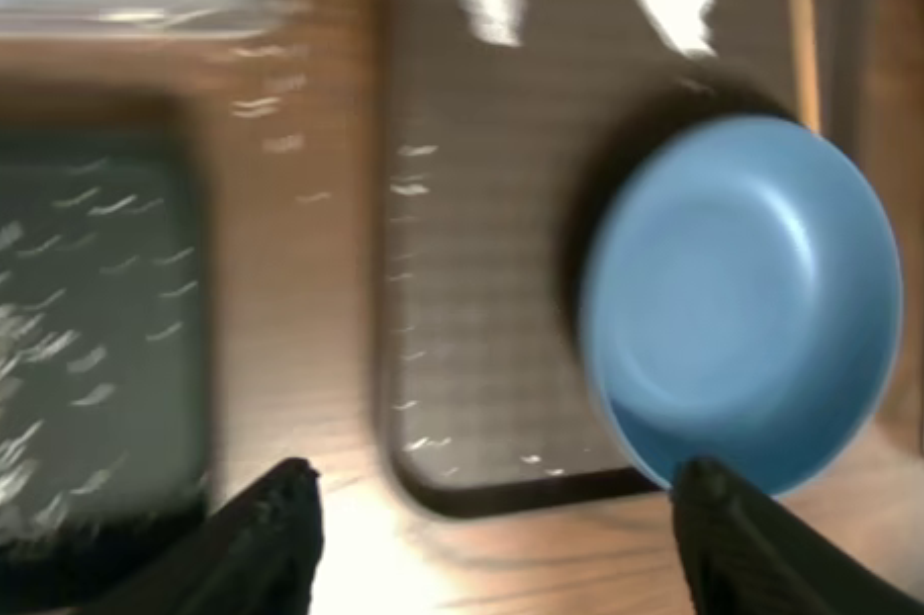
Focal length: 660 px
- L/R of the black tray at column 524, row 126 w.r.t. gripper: right
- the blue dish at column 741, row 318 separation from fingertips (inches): 13
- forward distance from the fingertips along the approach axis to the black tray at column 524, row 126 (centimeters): 27
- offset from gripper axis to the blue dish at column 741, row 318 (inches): 6 right; 5 down
